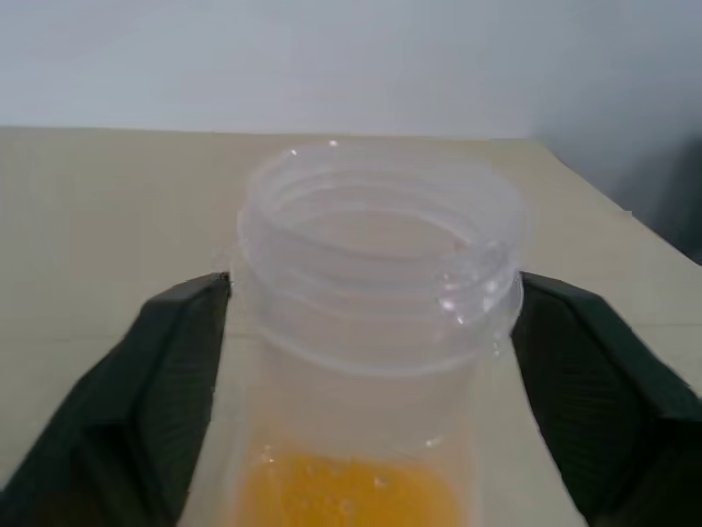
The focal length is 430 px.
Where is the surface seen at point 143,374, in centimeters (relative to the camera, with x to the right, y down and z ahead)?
(-2.8, 1.6, 6.0)

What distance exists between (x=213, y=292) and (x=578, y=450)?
7.1cm

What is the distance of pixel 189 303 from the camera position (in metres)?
0.075

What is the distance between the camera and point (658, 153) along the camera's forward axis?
30.33 inches

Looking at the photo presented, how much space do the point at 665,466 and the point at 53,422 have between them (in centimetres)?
8.5

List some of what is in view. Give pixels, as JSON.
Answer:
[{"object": "clear wide-mouthed flask", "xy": [378, 329]}]

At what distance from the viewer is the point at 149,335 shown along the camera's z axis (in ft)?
0.219

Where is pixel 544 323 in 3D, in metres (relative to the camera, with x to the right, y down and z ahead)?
(0.037, 0.011, 0.080)

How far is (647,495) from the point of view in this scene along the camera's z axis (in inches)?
2.42

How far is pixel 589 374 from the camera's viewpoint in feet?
0.224

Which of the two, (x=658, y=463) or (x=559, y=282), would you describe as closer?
(x=658, y=463)

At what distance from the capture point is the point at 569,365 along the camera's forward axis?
73 millimetres

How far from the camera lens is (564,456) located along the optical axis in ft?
0.241

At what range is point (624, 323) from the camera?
0.070m
